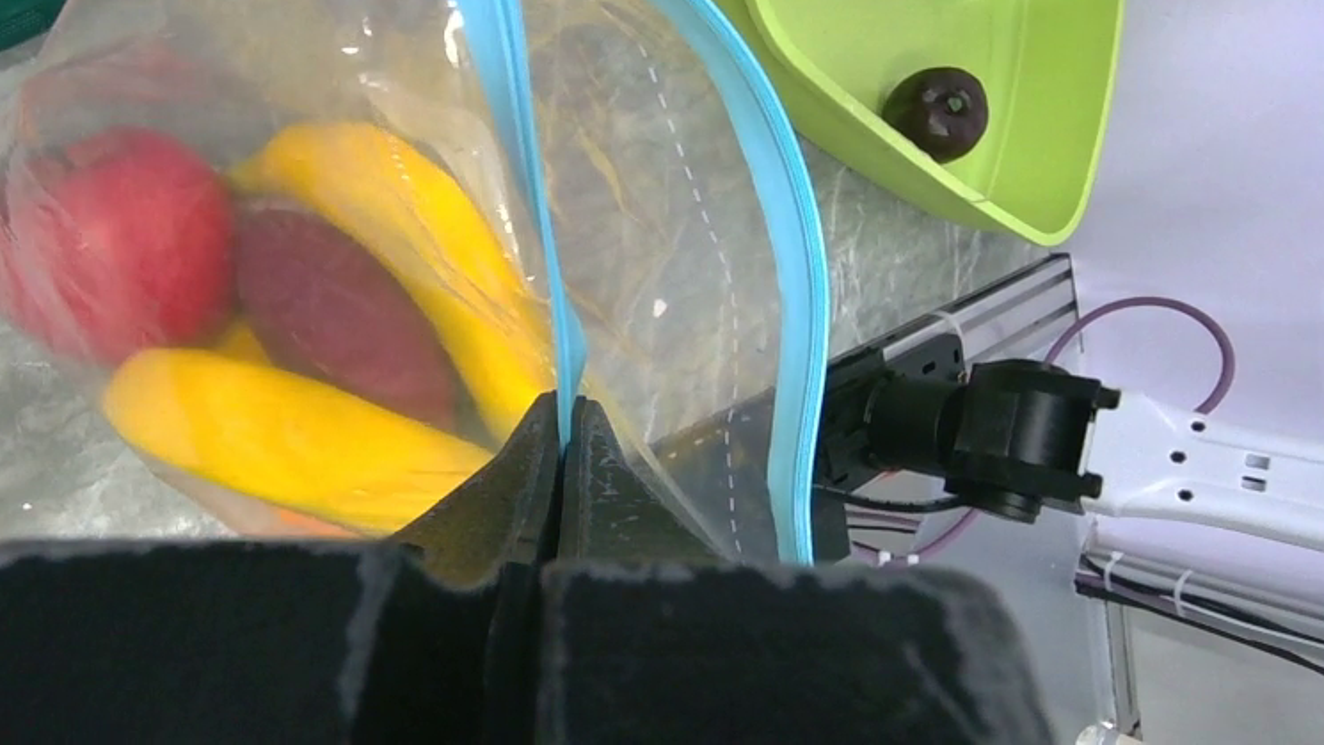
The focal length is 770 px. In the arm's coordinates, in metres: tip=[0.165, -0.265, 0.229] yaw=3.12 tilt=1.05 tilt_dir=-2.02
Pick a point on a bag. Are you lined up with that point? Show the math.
Bag: at (395, 175)
Where the gripper would land if it went straight down: (293, 368)
Error right in the picture ≈ 0.007 m
Error up in the picture ≈ 0.067 m
Picture right, in the arm's axes = (cos(yaw), sin(yaw)) = (cos(3.12), sin(3.12)) = (-1.000, 0.022)
Picture up, in the arm's axes = (-sin(yaw), cos(yaw)) = (-0.022, -1.000)
Move = error right * picture right + error up * picture up = 0.007 * (-1.000, 0.022) + 0.067 * (-0.022, -1.000) = (-0.008, -0.067) m
Goal = tip + move = (0.165, -0.265) + (-0.008, -0.067) = (0.157, -0.332) m
Distance to move = sqrt((-0.008)^2 + (-0.067)^2) = 0.067 m
Lined up (within 0.02 m)? 0.067 >= 0.02, so no
